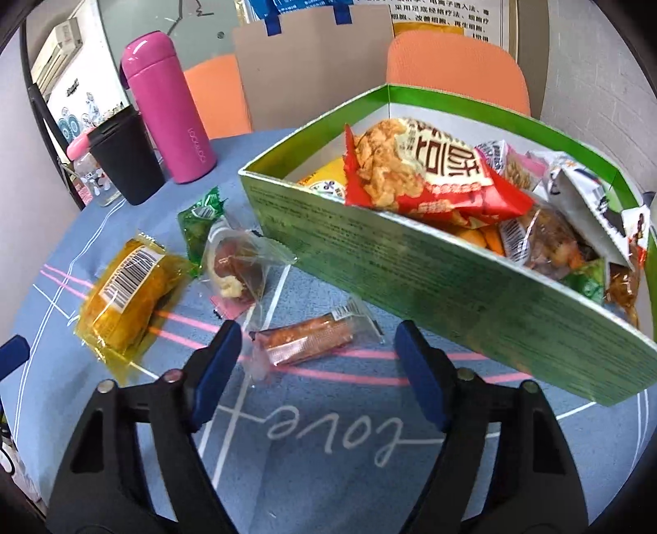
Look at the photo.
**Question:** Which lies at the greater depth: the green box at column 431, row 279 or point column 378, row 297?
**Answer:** point column 378, row 297

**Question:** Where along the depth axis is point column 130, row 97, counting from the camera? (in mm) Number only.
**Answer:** 878

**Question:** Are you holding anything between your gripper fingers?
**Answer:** No, they're empty.

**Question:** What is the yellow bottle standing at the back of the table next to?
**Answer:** The tall bottle at the back is pink, not yellow, and it stands next to a black cup.

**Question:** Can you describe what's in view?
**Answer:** Your open gripper is over a table with a blue cover, where a box full of packaged snacks sits near a few loose wrapped snacks, a bottle and a black cup, with orange chairs behind.

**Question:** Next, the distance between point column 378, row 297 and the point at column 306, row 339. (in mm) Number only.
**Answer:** 44

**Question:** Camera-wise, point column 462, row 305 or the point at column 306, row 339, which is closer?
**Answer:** point column 462, row 305

